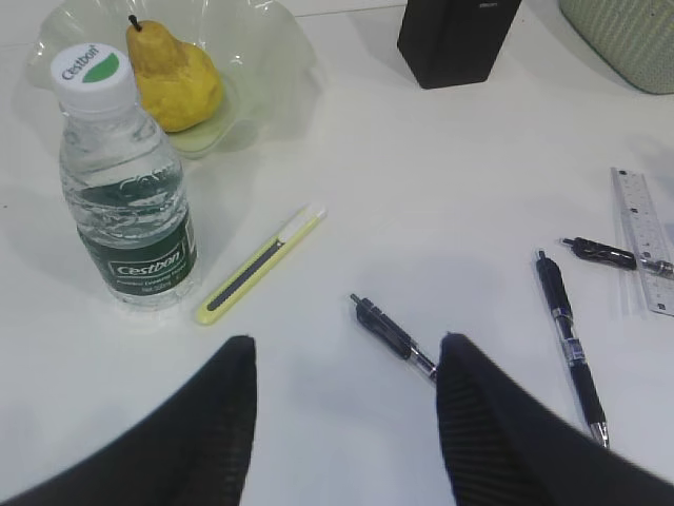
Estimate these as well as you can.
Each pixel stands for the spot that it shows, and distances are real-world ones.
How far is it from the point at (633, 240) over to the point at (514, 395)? Just about 40.2 cm.
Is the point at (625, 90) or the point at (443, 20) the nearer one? The point at (443, 20), by the look of it.
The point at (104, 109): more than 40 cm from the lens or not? No
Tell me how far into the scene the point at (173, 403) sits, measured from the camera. The camera is 8.8 cm from the point at (173, 403).
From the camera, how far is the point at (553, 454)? Around 7.3 cm.
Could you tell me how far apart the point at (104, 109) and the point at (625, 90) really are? My estimate is 52.9 cm.
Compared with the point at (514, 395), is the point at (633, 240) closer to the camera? No
